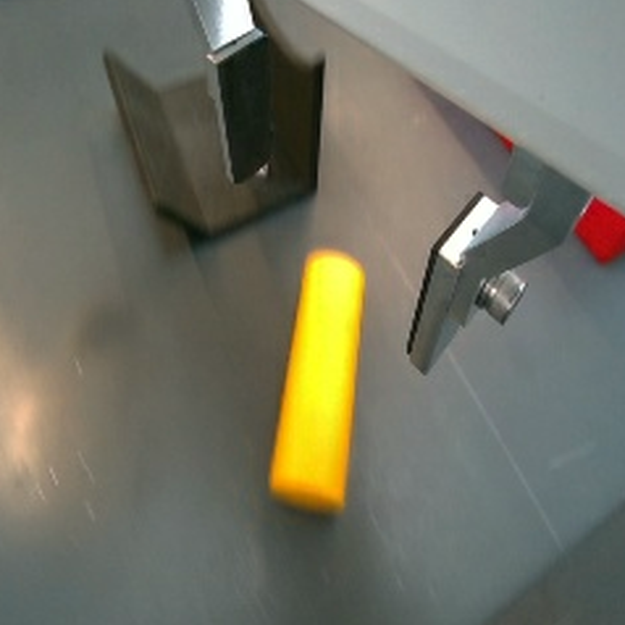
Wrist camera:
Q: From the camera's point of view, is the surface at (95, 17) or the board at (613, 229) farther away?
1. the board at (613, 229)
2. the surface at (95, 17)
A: 2. the surface at (95, 17)
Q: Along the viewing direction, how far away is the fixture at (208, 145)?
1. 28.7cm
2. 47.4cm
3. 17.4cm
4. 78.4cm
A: 1. 28.7cm
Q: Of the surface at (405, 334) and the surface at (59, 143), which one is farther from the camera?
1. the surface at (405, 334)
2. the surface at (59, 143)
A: 2. the surface at (59, 143)
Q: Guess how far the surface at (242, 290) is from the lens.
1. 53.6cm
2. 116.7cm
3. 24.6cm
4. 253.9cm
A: 3. 24.6cm
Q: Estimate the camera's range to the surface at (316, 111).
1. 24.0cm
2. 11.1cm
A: 1. 24.0cm
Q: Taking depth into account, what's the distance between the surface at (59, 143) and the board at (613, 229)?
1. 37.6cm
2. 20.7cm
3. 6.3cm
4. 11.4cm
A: 1. 37.6cm
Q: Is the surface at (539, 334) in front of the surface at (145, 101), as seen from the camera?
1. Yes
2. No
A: 1. Yes
